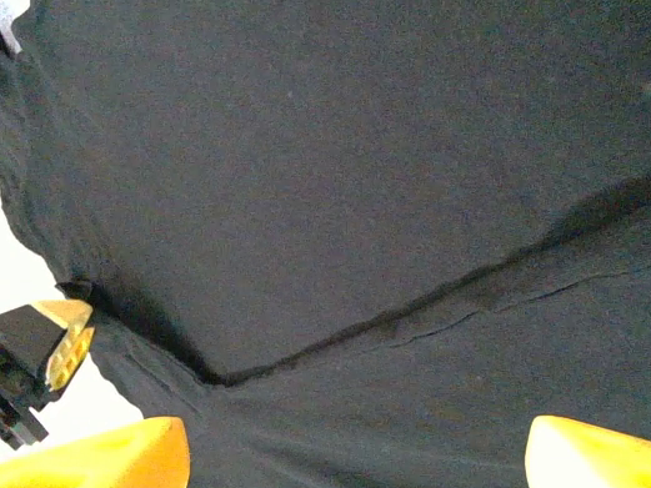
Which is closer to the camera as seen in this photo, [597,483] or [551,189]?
[597,483]

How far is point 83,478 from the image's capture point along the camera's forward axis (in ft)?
0.232

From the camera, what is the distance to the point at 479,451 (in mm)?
227

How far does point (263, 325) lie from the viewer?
12.26 inches

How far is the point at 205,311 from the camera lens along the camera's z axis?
1.170 ft

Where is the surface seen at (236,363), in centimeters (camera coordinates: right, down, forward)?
(-6.5, 8.8, 36.2)

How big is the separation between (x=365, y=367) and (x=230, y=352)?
13.6 centimetres

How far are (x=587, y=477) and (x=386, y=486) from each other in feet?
0.848

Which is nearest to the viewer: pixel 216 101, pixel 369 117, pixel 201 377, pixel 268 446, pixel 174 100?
pixel 369 117

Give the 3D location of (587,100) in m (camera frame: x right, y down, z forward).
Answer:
(0.075, -0.041, 0.135)

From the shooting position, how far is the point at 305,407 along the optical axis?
1.045 ft

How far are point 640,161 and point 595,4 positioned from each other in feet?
0.145

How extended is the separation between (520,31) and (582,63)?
2.0 cm

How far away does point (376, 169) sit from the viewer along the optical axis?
197 millimetres

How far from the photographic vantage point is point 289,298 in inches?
10.94

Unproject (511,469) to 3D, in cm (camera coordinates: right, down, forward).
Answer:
(8.6, 10.5, 21.8)

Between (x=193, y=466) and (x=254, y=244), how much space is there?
14.47 inches

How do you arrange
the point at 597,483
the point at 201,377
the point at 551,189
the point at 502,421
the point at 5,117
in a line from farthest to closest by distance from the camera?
the point at 5,117
the point at 201,377
the point at 502,421
the point at 551,189
the point at 597,483

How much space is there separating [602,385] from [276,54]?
0.181 meters

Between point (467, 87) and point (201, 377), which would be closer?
point (467, 87)

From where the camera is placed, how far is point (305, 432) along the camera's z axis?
0.336m

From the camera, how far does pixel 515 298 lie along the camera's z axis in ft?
0.584
